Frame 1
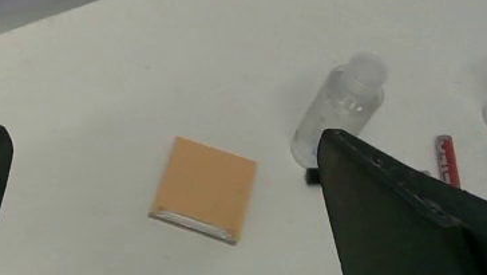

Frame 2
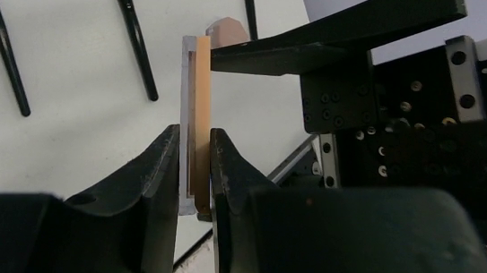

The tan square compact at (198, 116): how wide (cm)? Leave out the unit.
1.1

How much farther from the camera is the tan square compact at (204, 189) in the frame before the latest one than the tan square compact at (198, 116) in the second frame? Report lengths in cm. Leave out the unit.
26.3

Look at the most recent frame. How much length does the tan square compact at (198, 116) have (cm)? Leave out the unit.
6.5

